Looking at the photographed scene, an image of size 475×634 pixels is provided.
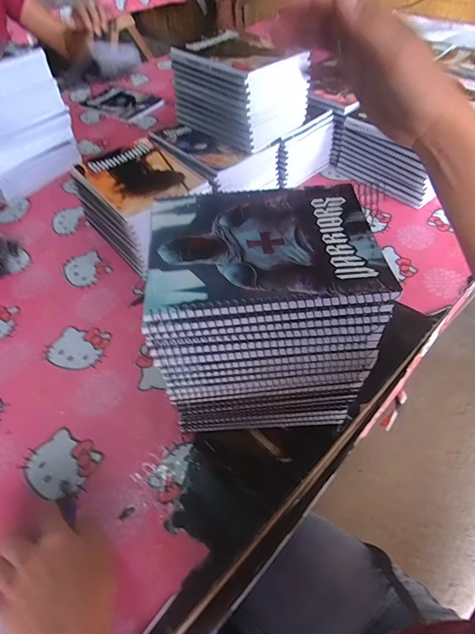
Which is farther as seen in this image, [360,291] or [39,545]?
[39,545]

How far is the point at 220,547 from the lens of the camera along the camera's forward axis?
0.384m

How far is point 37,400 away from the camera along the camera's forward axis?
493 mm

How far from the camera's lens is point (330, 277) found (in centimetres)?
29.6

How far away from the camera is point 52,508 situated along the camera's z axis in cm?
38.2

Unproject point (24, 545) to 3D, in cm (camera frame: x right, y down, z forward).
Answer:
(-19.4, 20.8, 33.7)

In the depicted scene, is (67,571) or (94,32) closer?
(67,571)

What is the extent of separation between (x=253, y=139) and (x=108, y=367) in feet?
1.445

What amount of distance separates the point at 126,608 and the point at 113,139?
97.1 centimetres

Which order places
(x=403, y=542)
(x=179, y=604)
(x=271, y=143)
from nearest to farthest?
1. (x=179, y=604)
2. (x=271, y=143)
3. (x=403, y=542)

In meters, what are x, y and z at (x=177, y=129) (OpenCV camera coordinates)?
(-0.116, -0.365, 0.721)

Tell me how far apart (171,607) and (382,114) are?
18.83 inches

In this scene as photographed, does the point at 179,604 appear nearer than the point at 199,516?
Yes

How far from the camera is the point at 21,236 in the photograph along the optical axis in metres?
0.714

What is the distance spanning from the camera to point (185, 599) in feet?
1.174

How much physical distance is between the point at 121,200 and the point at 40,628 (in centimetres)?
50.5

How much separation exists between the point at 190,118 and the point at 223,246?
496 millimetres

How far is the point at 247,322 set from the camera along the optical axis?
0.945 feet

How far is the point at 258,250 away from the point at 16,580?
13.57 inches

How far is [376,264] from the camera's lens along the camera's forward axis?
304mm

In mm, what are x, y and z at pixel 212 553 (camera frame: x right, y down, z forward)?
(-25, 242, 380)

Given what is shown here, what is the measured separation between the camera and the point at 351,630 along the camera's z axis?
46.0 cm

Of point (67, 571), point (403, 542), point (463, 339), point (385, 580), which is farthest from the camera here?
point (463, 339)
